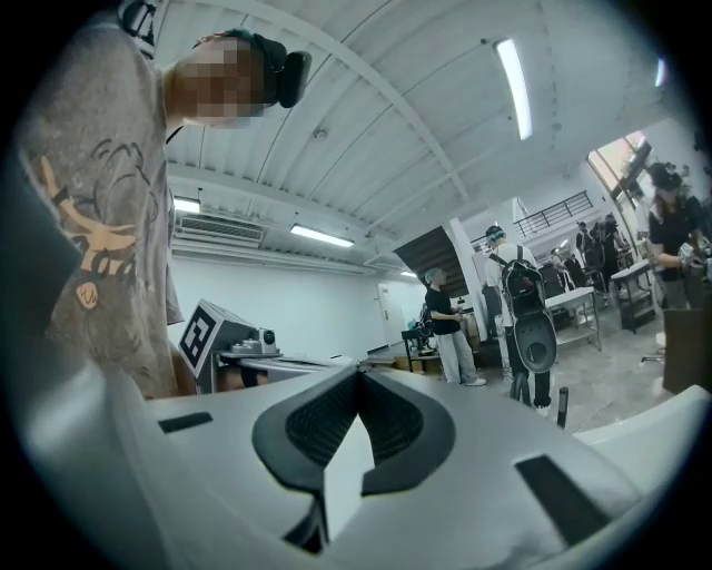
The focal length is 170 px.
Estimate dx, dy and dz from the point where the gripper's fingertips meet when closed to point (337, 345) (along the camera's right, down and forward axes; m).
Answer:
(-0.422, 1.331, 3.488)

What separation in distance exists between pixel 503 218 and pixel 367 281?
341.7 cm

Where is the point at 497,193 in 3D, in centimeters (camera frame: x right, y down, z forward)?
(217.8, -139.6, 196.7)

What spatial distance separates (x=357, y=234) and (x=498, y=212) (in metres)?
2.35

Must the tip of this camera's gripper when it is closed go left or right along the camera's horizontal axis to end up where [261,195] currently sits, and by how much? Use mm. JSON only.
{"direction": "left", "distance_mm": 968}

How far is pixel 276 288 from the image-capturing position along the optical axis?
301.3cm

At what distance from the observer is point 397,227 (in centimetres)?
273.4

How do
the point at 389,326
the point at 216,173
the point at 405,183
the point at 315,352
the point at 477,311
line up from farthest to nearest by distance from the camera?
the point at 389,326
the point at 315,352
the point at 477,311
the point at 405,183
the point at 216,173

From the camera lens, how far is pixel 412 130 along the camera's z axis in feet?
3.85

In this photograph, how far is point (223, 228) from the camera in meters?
1.92

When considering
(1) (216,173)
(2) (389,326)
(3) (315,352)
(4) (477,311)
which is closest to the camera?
(1) (216,173)

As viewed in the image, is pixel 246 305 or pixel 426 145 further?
pixel 246 305

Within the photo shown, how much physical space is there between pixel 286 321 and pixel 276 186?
7.574 feet

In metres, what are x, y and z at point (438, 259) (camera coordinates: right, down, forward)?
(1.809, -0.517, 3.489)

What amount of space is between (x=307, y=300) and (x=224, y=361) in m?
3.40

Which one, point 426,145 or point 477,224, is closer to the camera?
point 426,145

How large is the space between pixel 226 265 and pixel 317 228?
5.728 feet

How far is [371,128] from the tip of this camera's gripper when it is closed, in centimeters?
173.6

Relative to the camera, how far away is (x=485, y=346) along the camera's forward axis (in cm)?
230.9

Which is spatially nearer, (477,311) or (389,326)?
(477,311)

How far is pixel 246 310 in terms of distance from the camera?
2.58 metres

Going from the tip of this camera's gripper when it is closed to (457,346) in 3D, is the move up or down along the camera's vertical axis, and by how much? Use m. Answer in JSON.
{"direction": "down", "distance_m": 0.735}

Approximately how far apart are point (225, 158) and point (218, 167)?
131 mm

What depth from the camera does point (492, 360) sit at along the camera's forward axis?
7.032 feet

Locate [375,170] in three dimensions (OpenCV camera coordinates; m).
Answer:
(0.198, -1.207, 1.606)

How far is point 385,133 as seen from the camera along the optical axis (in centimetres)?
119.3

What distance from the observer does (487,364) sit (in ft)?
7.07
